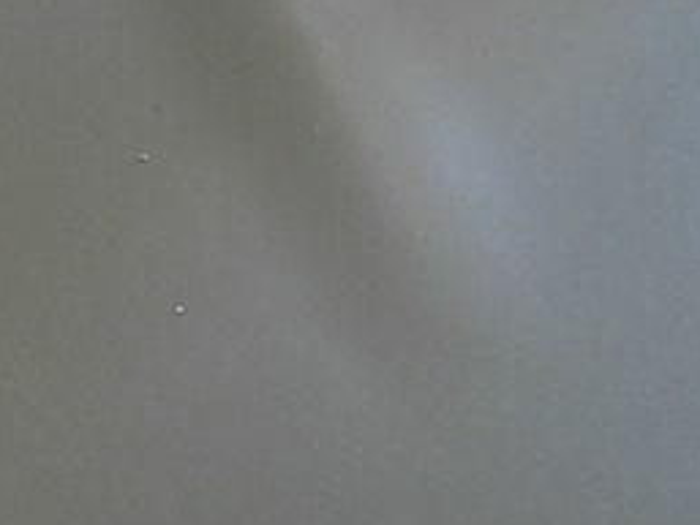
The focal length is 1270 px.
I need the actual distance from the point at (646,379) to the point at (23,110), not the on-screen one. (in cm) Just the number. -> 22
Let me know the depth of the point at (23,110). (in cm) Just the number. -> 42
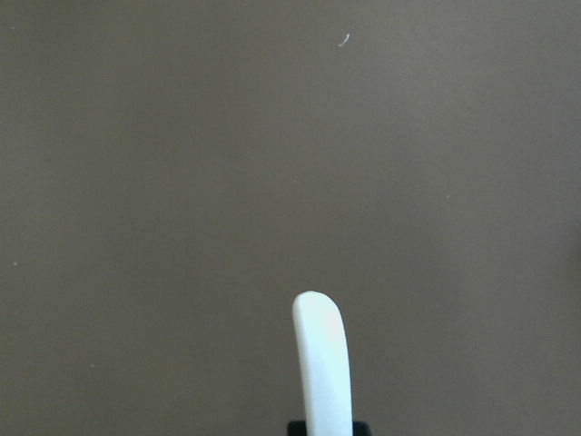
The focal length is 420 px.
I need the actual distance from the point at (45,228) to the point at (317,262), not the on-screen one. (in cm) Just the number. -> 20
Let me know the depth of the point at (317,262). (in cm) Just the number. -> 26
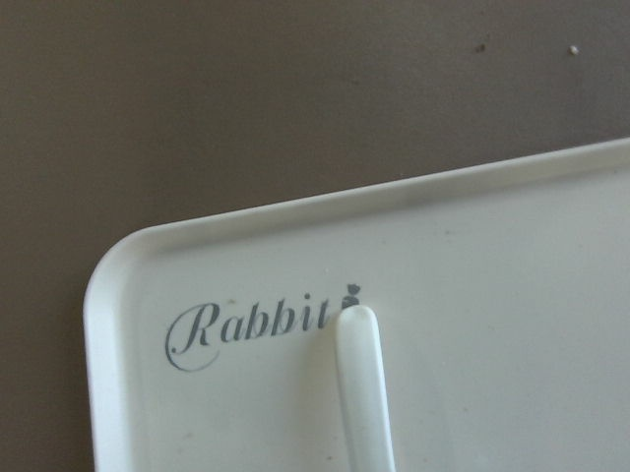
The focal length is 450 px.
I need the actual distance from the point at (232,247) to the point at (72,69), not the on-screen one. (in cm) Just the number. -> 13
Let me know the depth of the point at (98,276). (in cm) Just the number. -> 19
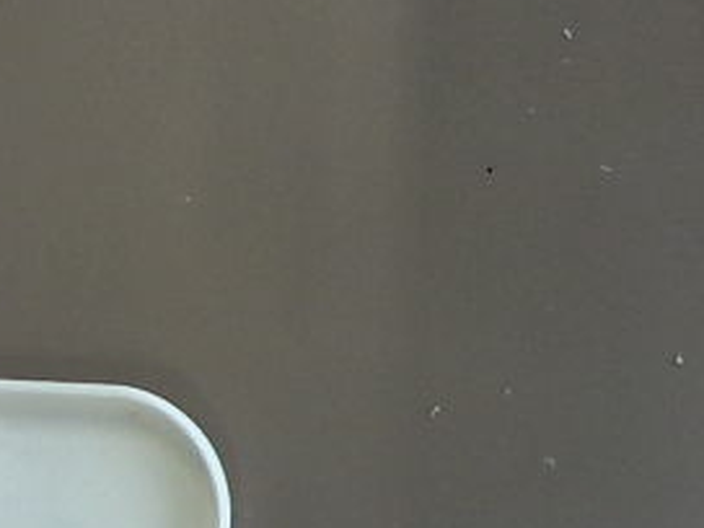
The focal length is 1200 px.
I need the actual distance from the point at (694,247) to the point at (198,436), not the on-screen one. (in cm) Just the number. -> 14
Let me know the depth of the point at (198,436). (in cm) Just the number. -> 32
